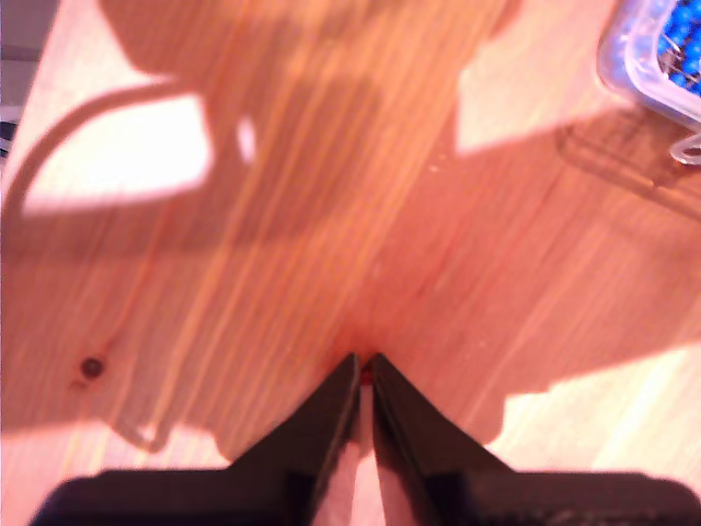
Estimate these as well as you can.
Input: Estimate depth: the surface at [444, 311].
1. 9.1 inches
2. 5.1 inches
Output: 2.
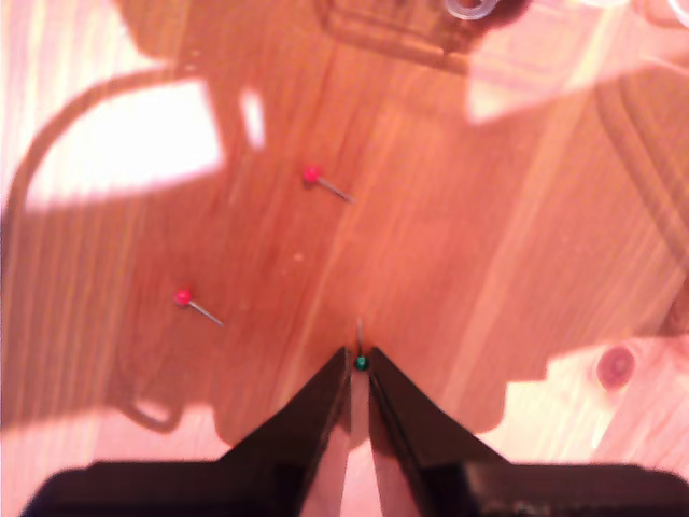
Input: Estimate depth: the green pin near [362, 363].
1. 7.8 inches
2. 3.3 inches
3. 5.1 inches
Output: 3.
